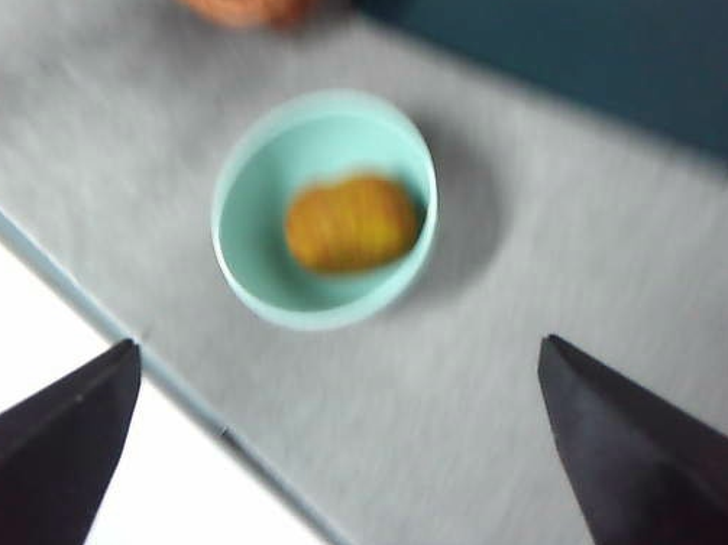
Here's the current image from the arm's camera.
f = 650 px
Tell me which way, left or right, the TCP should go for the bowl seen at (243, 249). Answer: left
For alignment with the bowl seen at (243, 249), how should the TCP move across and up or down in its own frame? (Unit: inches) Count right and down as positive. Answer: [-2.0, 3.1]
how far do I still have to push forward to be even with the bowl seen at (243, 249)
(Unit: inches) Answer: 8.3
